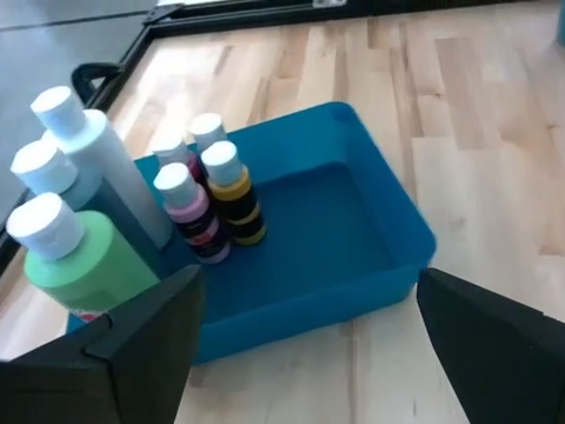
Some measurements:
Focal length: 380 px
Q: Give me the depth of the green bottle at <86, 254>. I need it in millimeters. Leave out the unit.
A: 192
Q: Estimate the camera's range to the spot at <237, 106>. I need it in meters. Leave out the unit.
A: 0.493
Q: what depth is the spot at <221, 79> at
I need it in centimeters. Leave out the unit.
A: 53.9
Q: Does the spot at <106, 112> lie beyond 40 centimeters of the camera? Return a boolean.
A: true
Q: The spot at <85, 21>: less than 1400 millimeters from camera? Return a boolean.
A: false
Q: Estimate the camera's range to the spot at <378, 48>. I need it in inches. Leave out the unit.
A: 20.6
